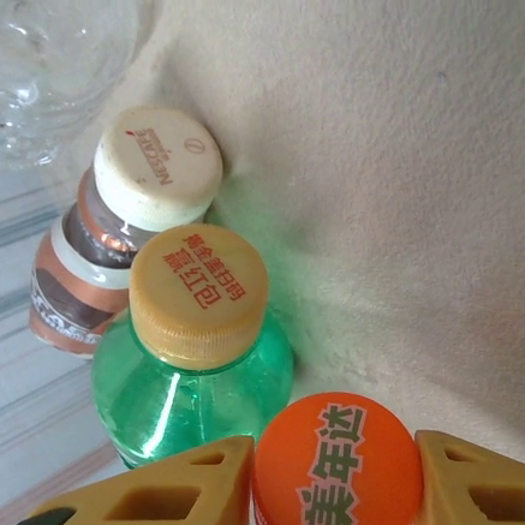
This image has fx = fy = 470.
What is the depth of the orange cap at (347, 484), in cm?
7.8
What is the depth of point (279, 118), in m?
0.11
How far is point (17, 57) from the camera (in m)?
0.12
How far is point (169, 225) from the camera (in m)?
0.13
